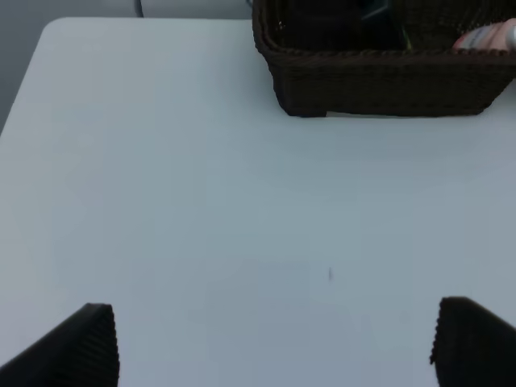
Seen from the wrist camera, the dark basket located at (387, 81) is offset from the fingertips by 0.12 meters right.
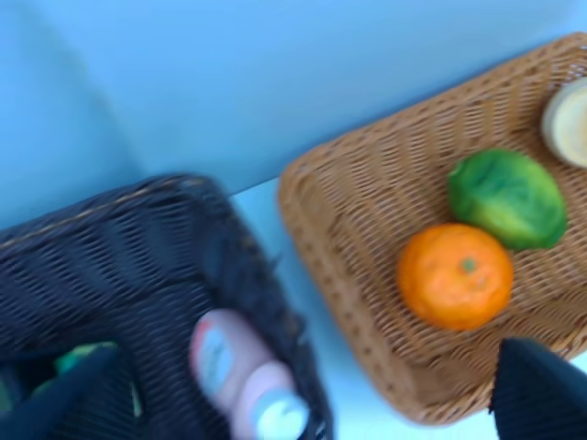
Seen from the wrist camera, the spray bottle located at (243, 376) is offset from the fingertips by 0.03 meters left.
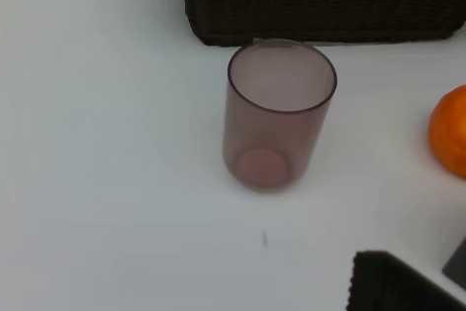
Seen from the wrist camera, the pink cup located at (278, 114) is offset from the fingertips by 0.07 meters right.
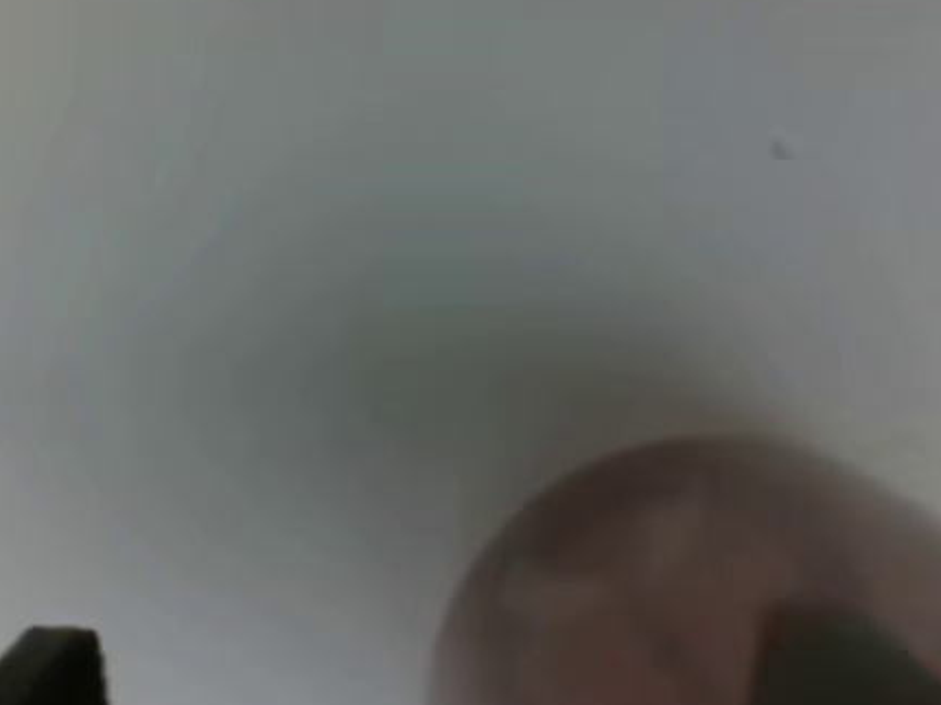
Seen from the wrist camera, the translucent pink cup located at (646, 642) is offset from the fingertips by 0.03 meters right.
